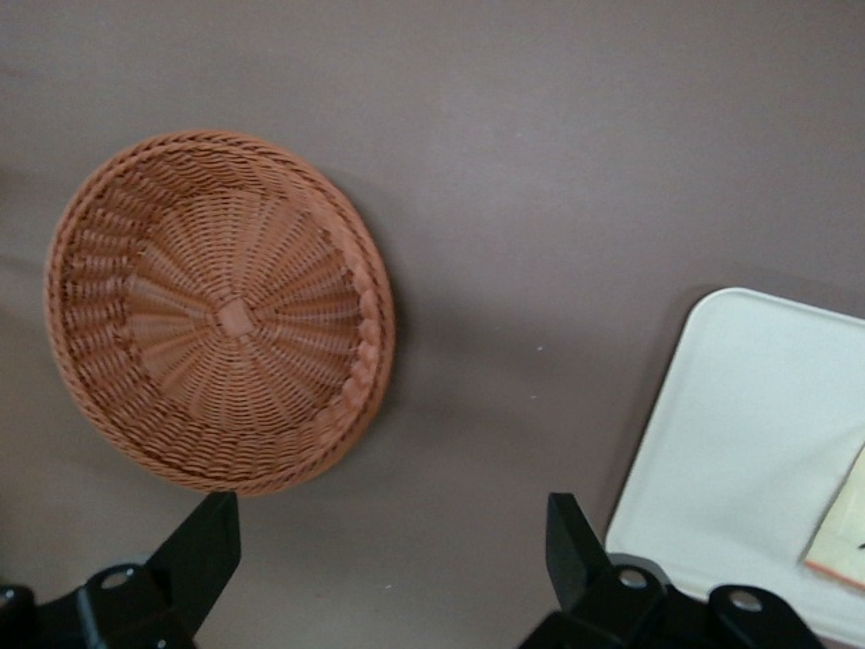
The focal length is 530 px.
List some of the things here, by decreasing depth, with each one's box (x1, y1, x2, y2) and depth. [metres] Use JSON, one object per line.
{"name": "brown wicker basket", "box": [46, 131, 395, 495], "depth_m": 0.454}
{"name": "white plastic tray", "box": [607, 289, 865, 646], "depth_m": 0.428}

